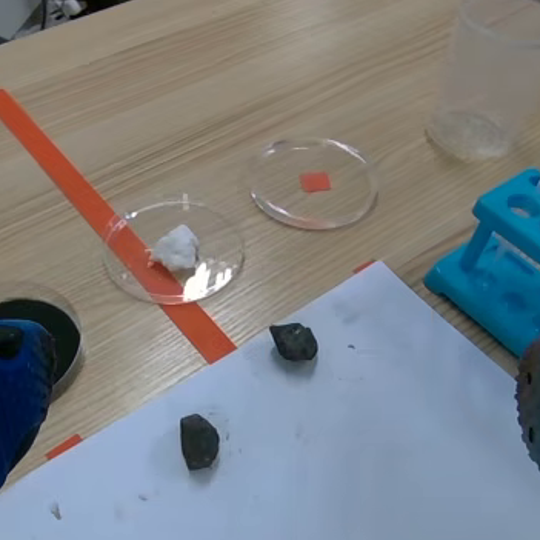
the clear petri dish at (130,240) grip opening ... 0.090m
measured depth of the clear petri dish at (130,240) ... 0.398m
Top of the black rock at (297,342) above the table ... 0.018m
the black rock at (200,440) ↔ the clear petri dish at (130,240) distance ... 0.161m
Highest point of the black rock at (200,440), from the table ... 0.020m
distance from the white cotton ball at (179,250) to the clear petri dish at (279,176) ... 0.111m
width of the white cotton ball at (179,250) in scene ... 0.027m
